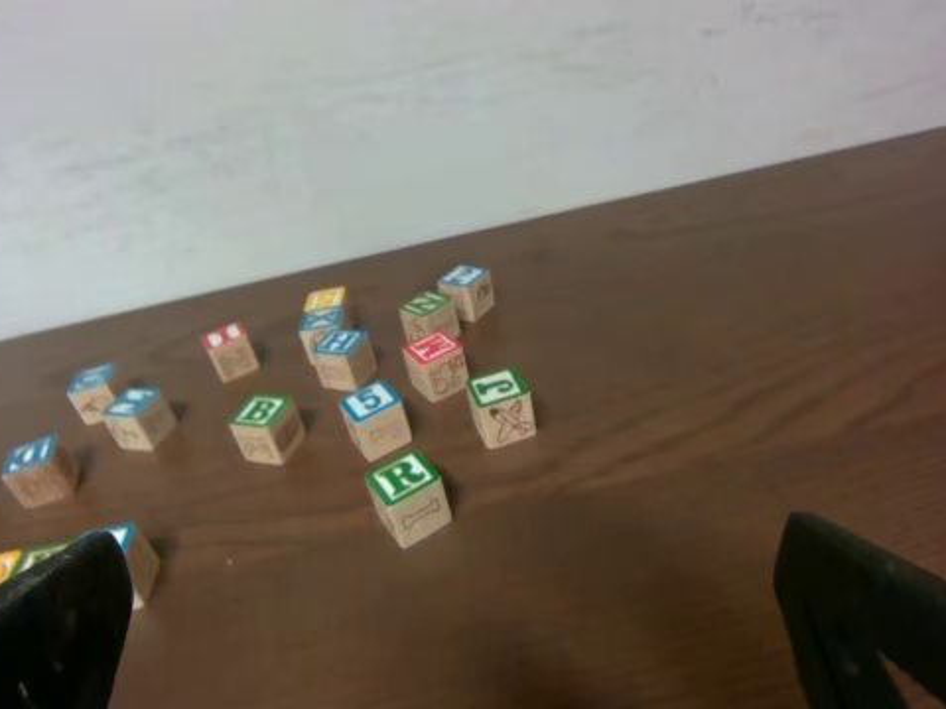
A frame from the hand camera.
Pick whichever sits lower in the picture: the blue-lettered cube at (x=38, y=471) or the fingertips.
The fingertips are lower in the picture.
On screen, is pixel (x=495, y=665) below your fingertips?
Yes.
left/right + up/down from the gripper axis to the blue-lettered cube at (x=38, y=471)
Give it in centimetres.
Move 24.6 centimeters left and 15.7 centimeters down.
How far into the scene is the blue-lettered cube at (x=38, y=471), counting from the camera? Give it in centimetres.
38.9 centimeters from the camera.
